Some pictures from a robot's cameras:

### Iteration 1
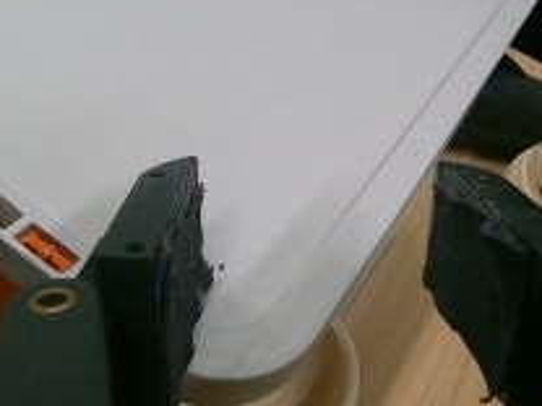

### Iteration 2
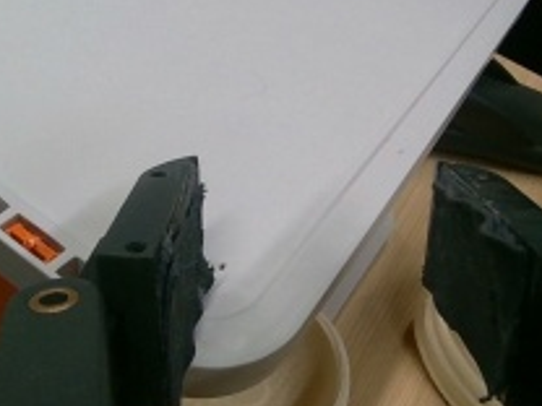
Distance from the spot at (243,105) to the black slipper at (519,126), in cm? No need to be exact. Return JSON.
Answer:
{"answer_cm": 33}
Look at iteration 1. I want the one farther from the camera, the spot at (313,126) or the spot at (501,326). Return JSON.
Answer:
{"answer": "spot at (313,126)"}
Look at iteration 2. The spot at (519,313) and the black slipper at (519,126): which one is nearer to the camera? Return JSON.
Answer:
{"answer": "spot at (519,313)"}
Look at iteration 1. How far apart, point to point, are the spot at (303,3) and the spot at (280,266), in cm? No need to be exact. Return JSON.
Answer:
{"answer_cm": 11}
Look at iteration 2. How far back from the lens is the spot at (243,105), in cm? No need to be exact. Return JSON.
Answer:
{"answer_cm": 15}
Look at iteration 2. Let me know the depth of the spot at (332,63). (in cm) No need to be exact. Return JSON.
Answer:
{"answer_cm": 17}
